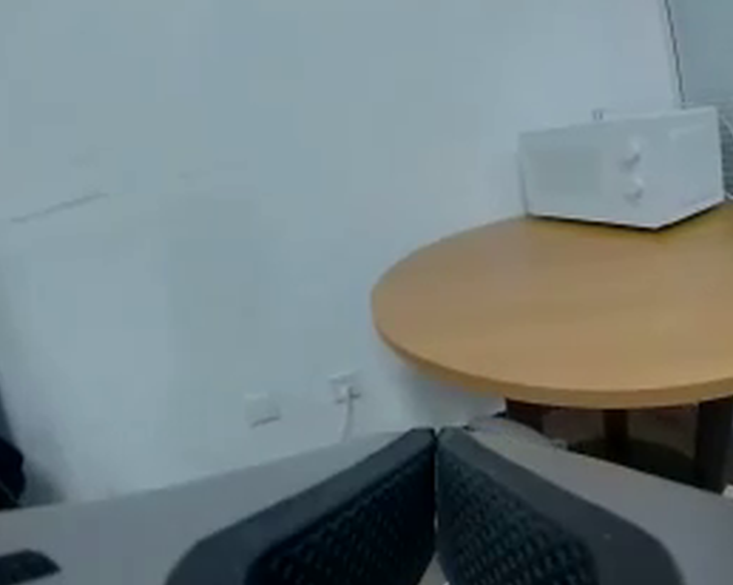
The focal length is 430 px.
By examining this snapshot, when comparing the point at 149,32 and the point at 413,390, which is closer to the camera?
the point at 149,32

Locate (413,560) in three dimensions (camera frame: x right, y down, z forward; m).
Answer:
(0.010, 0.069, 0.102)

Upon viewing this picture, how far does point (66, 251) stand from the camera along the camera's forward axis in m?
1.055

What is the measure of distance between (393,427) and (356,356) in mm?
279

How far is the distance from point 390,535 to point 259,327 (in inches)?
45.04

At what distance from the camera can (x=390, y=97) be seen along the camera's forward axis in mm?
1107

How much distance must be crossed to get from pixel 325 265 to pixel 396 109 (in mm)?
477

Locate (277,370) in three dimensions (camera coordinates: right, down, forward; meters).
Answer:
(-0.255, 0.222, 1.235)

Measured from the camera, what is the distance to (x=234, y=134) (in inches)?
42.00

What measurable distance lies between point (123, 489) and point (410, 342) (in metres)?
1.151

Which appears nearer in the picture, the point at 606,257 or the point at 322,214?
the point at 606,257

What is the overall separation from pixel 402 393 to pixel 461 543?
4.156 feet

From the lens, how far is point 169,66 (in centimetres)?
99.4

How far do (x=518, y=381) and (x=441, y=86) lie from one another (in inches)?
38.05

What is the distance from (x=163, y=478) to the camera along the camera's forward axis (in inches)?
49.08

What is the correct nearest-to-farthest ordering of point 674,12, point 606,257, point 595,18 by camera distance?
point 606,257, point 674,12, point 595,18

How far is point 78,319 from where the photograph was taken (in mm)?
1100

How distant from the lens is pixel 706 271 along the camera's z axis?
54.9 centimetres

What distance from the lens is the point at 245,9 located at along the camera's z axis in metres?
0.988

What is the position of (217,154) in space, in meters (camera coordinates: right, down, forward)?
(-0.394, -0.346, 1.071)

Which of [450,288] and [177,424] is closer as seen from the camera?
[450,288]

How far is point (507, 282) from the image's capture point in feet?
2.431

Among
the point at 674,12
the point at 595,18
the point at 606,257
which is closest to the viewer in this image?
the point at 606,257
